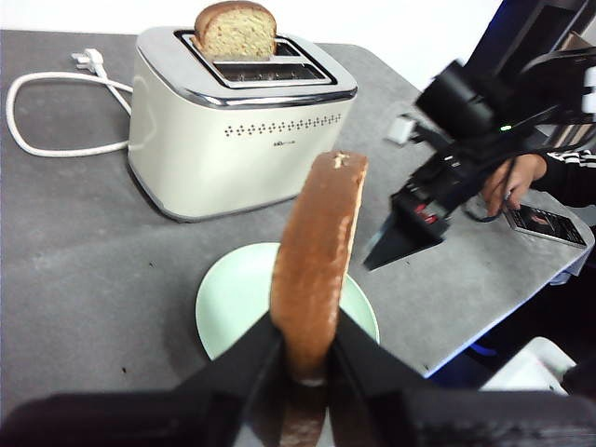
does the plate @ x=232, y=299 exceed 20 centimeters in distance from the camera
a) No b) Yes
b

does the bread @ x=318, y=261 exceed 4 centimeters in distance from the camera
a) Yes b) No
a

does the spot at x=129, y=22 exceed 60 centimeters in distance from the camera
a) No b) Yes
b

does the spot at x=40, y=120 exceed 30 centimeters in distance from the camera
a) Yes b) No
a

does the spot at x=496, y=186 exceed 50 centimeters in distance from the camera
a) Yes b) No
a

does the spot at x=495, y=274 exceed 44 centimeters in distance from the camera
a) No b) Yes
b

